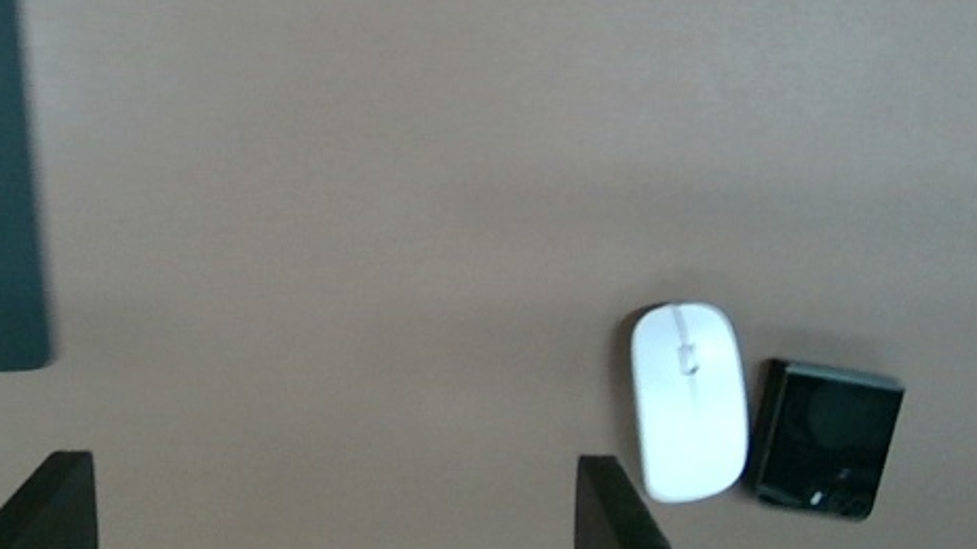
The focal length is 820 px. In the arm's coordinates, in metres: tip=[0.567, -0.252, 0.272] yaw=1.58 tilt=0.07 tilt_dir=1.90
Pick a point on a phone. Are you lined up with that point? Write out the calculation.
Phone: pixel (828, 438)
Where the gripper would land: (334, 272)
Offset right in the picture ≈ 0.277 m
Offset up in the picture ≈ -0.105 m
Picture right, in the arm's axes = (cos(yaw), sin(yaw)) = (cos(1.58), sin(1.58)) = (-0.009, 1.000)
Picture up, in the arm's axes = (-sin(yaw), cos(yaw)) = (-1.000, -0.009)
Move = offset right × picture right + offset up × picture up = 0.277 × (-0.009, 1.000) + (-0.105) × (-1.000, -0.009) = (0.103, 0.278) m
Target = tip + move = (0.567, -0.252) + (0.103, 0.278) = (0.670, 0.026) m
Distance to move = √(0.103² + 0.278²) = 0.296 m
Lined up (within 0.02 m)? 0.296 ≥ 0.02, so no
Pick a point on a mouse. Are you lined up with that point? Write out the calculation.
Mouse: pixel (691, 400)
Where the gripper would land: (334, 272)
Offset right in the picture ≈ 0.189 m
Offset up in the picture ≈ -0.073 m
Picture right, in the arm's axes = (cos(yaw), sin(yaw)) = (cos(1.58), sin(1.58)) = (-0.009, 1.000)
Picture up, in the arm's axes = (-sin(yaw), cos(yaw)) = (-1.000, -0.009)
Move = offset right × picture right + offset up × picture up = 0.189 × (-0.009, 1.000) + (-0.073) × (-1.000, -0.009) = (0.071, 0.190) m
Target = tip + move = (0.567, -0.252) + (0.071, 0.190) = (0.638, -0.062) m
Distance to move = √(0.071² + 0.190²) = 0.203 m
Lined up (within 0.02 m)? 0.203 ≥ 0.02, so no
